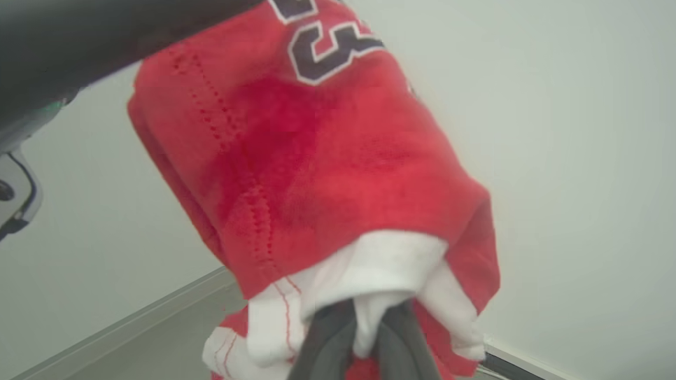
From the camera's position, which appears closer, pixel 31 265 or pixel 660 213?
pixel 660 213

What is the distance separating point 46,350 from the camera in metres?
0.656

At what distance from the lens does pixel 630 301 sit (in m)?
0.504

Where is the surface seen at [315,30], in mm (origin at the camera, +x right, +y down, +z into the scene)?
(-6, -41, 94)

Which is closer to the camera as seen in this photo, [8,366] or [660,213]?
[660,213]

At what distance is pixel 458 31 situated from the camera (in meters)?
0.577

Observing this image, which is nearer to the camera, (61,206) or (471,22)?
(471,22)

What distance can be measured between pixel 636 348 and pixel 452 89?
1.787ft

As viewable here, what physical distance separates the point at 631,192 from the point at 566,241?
0.397 ft

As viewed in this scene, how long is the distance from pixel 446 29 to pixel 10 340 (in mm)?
955

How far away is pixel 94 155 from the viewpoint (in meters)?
0.658

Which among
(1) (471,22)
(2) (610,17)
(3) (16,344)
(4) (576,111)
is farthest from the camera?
(3) (16,344)

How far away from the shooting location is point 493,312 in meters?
0.673

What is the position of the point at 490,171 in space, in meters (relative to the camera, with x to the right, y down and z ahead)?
(0.268, -0.033, 0.602)

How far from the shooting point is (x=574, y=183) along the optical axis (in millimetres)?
520

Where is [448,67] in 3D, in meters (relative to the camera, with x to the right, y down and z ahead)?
(0.187, -0.208, 0.603)

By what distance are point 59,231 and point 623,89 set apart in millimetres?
936

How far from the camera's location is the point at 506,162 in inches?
22.82

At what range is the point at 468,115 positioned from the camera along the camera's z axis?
601mm

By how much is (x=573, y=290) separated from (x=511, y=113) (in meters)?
0.327

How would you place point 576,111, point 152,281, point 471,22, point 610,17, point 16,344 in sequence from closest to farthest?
point 610,17 → point 576,111 → point 471,22 → point 16,344 → point 152,281

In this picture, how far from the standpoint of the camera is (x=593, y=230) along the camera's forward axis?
1.697 ft

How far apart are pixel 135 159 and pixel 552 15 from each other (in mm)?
760
